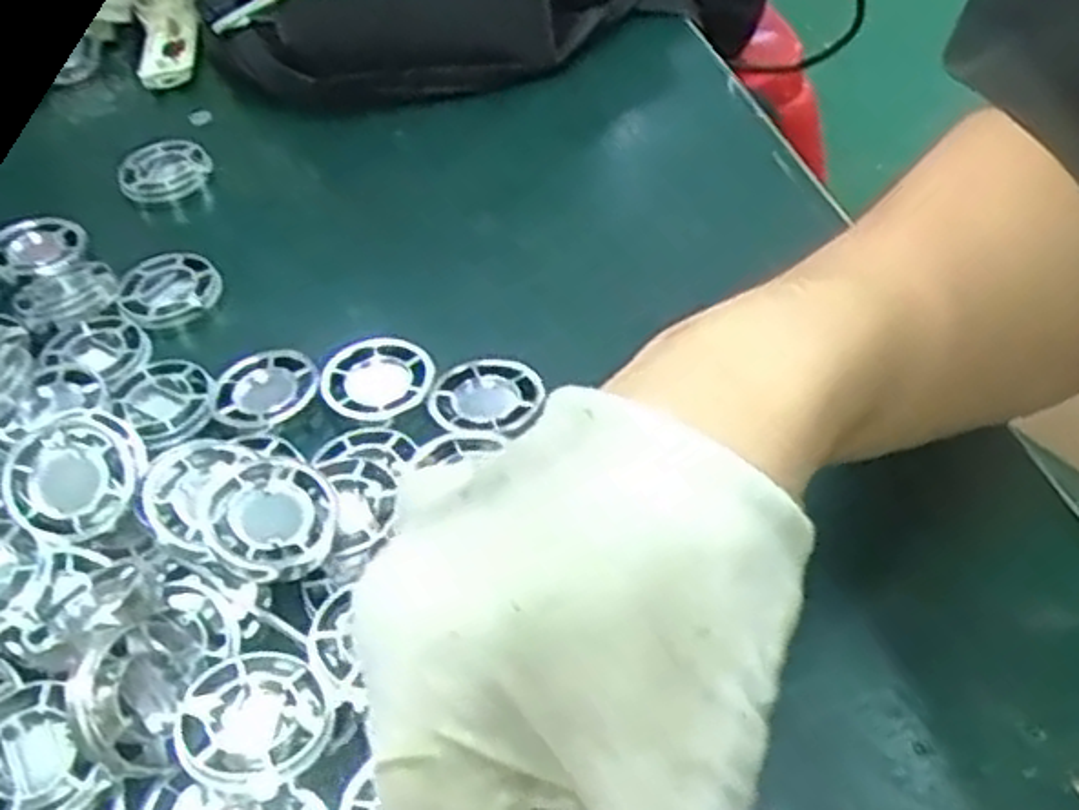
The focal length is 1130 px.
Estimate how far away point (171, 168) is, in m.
0.514
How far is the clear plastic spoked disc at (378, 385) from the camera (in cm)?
39.6
